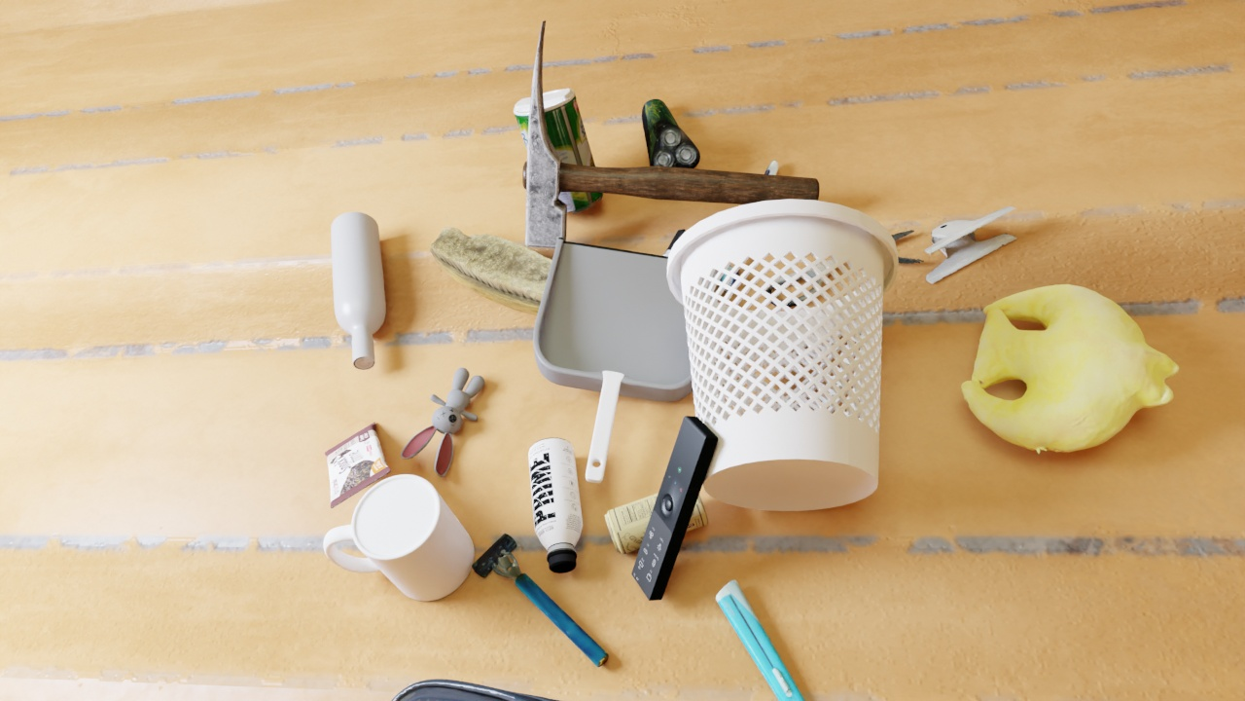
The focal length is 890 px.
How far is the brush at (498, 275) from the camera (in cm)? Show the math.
Edge pixels: (431, 243), (545, 288)
True span parallel to the image plane: about 12.7 cm
Apparent span = sqrt((545 - 431)^2 + (288 - 243)^2) = 123 px
Distance = focal length * true span / apparent span = 890 * 12.7 / 123 = 91.9 cm
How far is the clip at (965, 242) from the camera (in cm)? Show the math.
Edge pixels: (928, 254), (1013, 207)
True span parallel to the image plane: about 9.4 cm
Apparent span = sqrt((1013 - 928)^2 + (254 - 207)^2) = 97 px
Distance = focal length * true span / apparent span = 890 * 9.4 / 97 = 86.2 cm
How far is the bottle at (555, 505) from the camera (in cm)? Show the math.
Edge pixels: (549, 437), (564, 573)
True span parallel to the image plane: about 11.7 cm
Apparent span = sqrt((564 - 549)^2 + (573 - 437)^2) = 137 px
Distance = focal length * true span / apparent span = 890 * 11.7 / 137 = 76.0 cm
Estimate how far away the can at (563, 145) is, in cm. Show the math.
Edge pixels: (544, 92), (579, 212)
True span parallel to the image plane: about 13.4 cm
Apparent span = sqrt((579 - 544)^2 + (212 - 92)^2) = 125 px
Distance = focal length * true span / apparent span = 890 * 13.4 / 125 = 95.4 cm
